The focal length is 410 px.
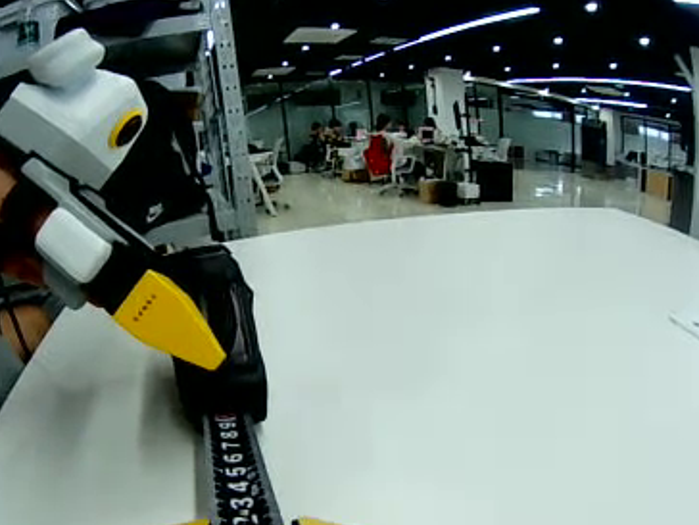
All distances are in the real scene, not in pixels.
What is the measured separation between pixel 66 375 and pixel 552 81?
24.121ft

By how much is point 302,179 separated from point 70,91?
5.698 meters

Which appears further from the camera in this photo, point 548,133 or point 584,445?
point 548,133

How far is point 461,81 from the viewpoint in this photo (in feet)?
18.402

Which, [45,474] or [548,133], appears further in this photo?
[548,133]

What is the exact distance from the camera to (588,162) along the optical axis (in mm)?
5743

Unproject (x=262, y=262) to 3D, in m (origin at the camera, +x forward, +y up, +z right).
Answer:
(0.464, 0.001, -0.101)

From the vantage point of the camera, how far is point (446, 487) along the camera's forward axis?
155 millimetres

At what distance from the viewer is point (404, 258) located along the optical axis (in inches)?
18.05

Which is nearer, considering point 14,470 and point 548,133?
point 14,470

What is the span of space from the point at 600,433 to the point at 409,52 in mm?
6718

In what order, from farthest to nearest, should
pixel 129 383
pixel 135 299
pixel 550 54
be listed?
pixel 550 54
pixel 129 383
pixel 135 299

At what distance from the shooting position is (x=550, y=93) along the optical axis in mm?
5814

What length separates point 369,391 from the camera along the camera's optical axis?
0.741 feet

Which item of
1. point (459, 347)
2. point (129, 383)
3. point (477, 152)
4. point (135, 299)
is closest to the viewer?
point (135, 299)

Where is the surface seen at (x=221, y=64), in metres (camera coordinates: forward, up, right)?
(0.890, 0.502, -0.283)

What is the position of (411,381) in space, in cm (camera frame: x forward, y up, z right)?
(23.4, -6.9, 3.9)

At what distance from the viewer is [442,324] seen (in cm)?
30.5

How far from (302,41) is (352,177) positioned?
2.100 metres

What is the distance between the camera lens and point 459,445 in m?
0.181

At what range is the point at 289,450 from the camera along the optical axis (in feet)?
0.583

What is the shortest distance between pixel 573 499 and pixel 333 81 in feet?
21.738

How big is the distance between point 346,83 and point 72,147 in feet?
21.479
